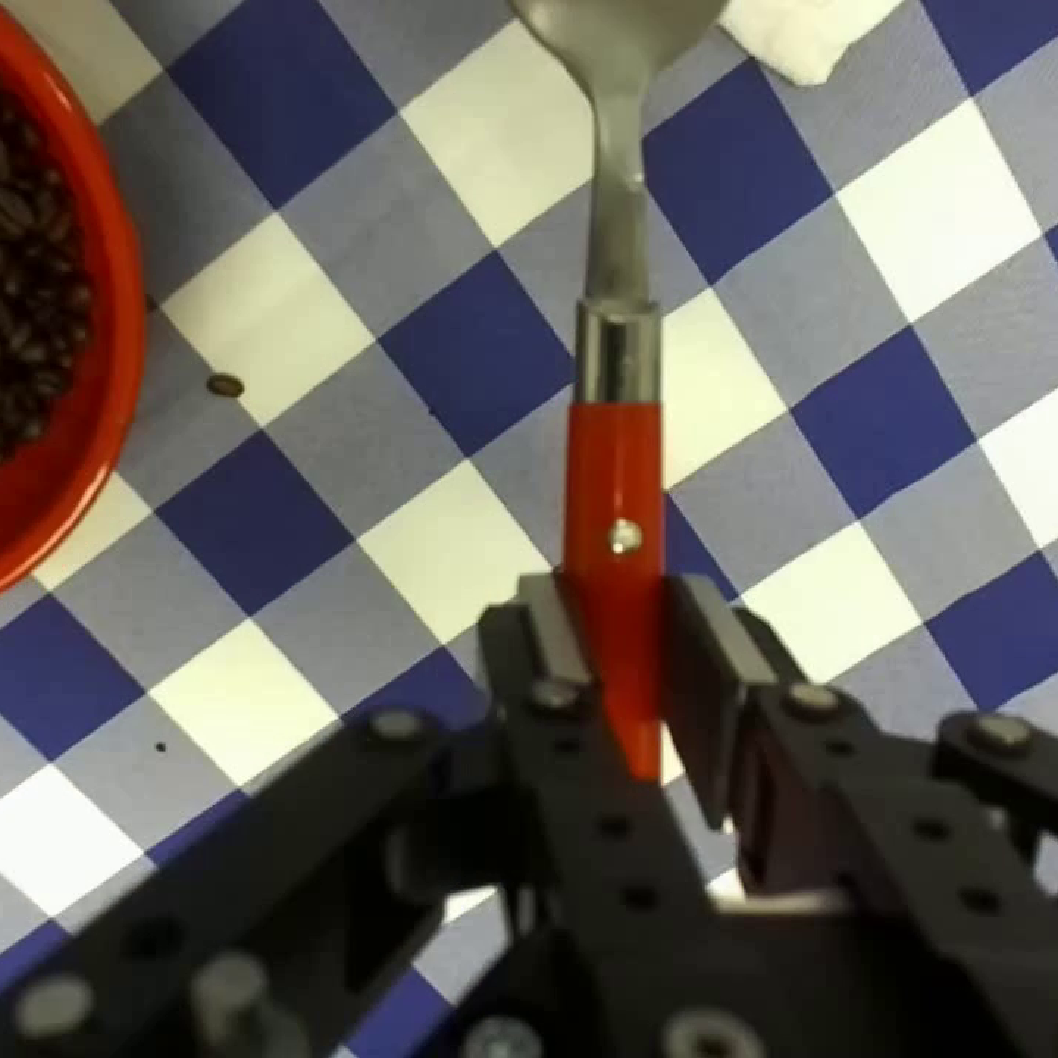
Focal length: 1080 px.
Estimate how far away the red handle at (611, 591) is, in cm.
16.1
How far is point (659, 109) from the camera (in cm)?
27.6
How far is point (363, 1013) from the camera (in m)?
0.11
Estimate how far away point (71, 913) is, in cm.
35.6
